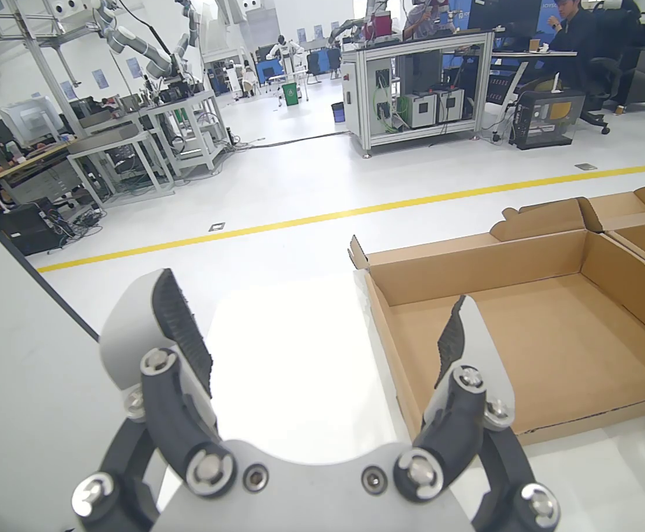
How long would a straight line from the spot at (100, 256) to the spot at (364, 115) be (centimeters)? I get 268.5 centimeters.
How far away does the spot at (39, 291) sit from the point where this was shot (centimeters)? I'd estimate 43.0 centimeters.
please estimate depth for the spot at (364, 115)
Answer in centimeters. Maybe 277.6 centimeters.
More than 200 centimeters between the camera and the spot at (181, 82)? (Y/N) Y
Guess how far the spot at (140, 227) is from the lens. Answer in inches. Around 98.4 inches.
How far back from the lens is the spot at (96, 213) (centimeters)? That's 290.6 centimeters.
